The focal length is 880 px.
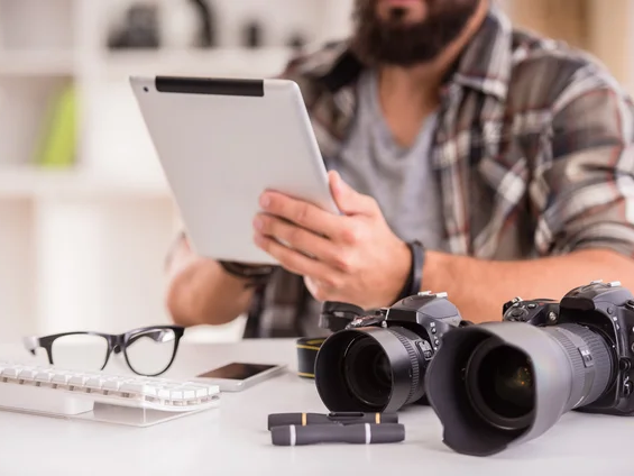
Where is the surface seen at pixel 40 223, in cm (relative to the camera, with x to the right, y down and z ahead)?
(-93, -5, 298)

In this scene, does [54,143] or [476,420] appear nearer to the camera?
[476,420]

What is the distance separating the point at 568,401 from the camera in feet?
2.20

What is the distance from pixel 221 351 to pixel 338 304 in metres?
0.25

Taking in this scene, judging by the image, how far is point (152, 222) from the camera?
3.12 metres

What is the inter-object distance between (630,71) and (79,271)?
1.88m

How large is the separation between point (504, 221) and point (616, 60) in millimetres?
1187

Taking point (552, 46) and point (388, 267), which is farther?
point (552, 46)

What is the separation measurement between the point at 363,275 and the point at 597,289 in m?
0.39

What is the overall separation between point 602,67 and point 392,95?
1.31 feet

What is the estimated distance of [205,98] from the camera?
40.8 inches

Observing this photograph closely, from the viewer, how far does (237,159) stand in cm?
111

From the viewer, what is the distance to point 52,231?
2.99 metres

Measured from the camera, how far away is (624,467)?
65 centimetres

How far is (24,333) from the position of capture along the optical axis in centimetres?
315

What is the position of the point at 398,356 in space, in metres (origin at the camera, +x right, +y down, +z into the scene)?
(0.07, 0.10, 0.74)

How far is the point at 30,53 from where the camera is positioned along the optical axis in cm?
299

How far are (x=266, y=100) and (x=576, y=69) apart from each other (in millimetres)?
756

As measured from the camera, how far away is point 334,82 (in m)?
1.75

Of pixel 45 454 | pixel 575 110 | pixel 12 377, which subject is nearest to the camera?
pixel 45 454

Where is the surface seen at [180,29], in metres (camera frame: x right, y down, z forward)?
(-0.45, -0.69, 2.93)

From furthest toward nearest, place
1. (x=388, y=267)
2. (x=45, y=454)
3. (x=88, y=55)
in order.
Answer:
(x=88, y=55) → (x=388, y=267) → (x=45, y=454)
